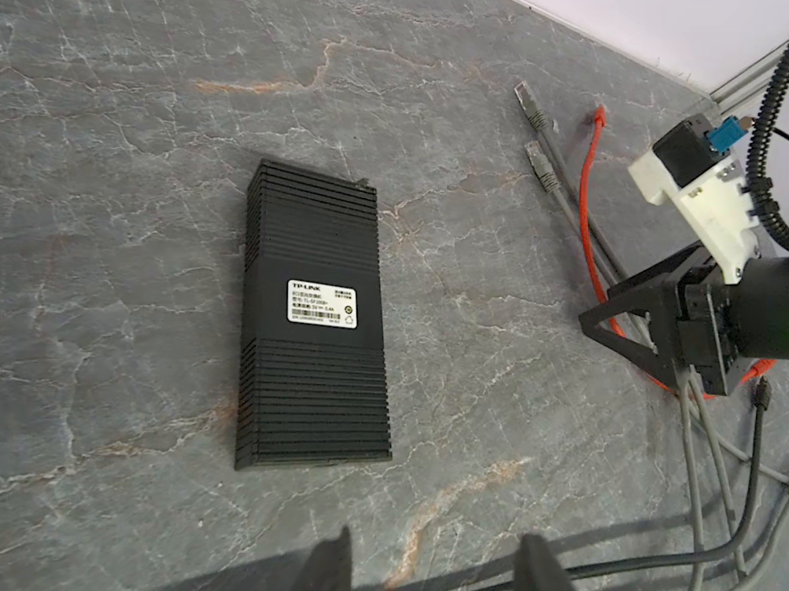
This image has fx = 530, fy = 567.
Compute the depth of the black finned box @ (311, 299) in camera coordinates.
It's roughly 261 mm from the lens.

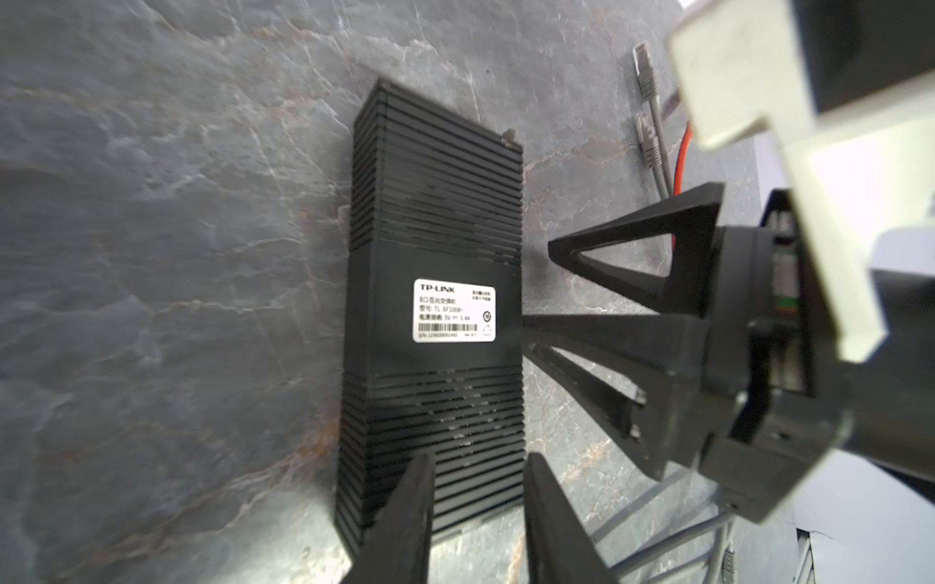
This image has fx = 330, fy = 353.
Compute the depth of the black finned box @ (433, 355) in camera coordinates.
It's roughly 111 mm from the lens.

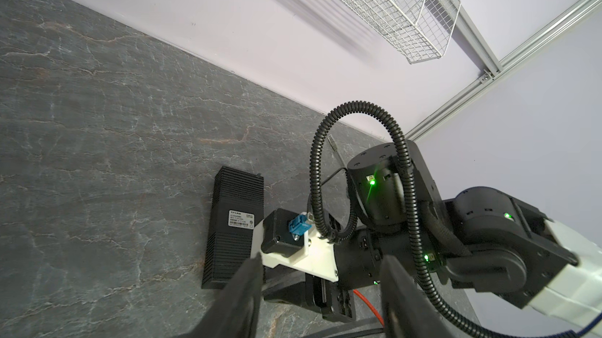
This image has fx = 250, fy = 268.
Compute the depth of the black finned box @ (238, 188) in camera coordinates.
It's roughly 348 mm from the lens.

